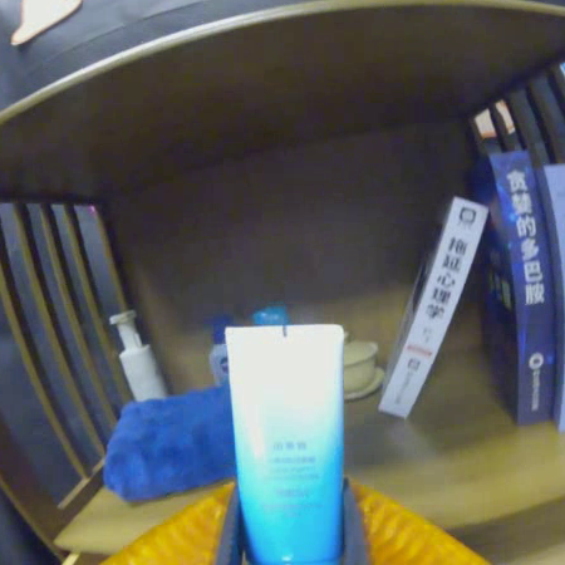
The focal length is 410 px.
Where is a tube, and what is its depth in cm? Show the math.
Pixel: (285, 452)
Endpoints: (236, 463), (343, 463)
Size in pixels = 343 - 236 = 107 px
True size ≈ 3.2 cm
Distance from the camera = focal length × true size / size in pixels = 410 × 3.2 / 107 = 12.3 cm
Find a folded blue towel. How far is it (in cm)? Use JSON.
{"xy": [170, 443], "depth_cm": 35.2}
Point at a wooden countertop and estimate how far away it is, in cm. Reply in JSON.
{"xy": [485, 465], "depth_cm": 29.8}
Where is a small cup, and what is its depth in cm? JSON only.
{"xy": [359, 362], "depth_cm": 46.0}
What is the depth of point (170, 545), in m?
0.09
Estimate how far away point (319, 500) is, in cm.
11.4
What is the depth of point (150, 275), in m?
0.56
